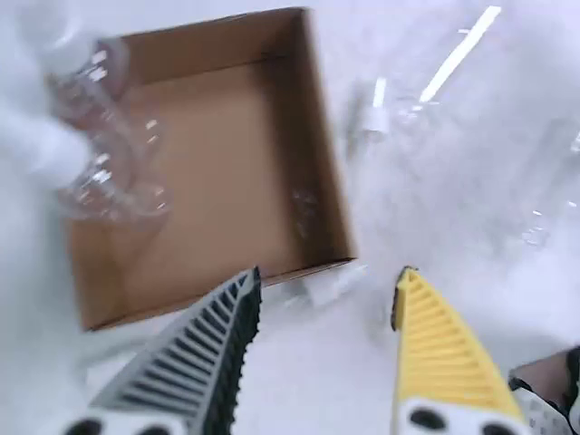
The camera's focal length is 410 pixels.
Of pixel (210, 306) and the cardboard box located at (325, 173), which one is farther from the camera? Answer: The cardboard box located at (325, 173)
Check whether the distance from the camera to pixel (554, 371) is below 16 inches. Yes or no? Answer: Yes
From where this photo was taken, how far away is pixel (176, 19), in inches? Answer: Around 11.1 inches
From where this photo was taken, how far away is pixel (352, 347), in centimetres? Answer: Around 27.4 centimetres
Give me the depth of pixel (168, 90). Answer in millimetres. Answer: Around 282 millimetres
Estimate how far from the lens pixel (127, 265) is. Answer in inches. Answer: Around 10.7 inches
